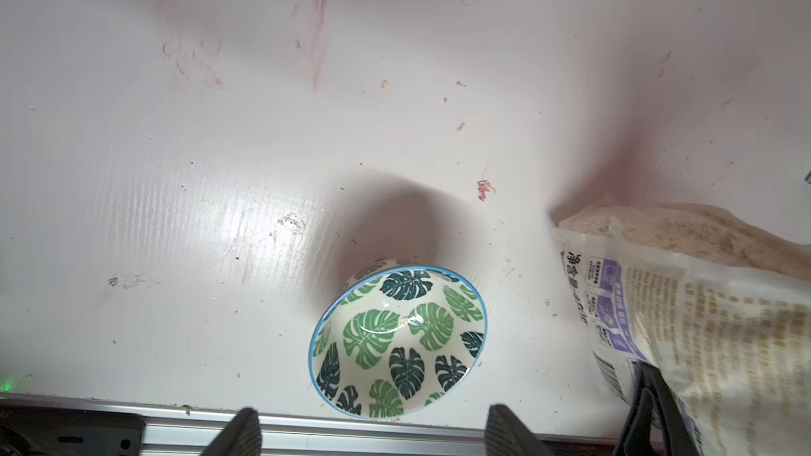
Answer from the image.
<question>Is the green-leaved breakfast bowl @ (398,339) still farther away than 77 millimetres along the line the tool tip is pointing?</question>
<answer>yep</answer>
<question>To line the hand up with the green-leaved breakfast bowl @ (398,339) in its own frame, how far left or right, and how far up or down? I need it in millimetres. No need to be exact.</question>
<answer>21 to the right, 106 down</answer>
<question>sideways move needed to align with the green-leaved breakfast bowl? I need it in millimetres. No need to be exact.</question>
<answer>21 to the right</answer>
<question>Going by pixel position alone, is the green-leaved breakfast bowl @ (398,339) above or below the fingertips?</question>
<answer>above</answer>
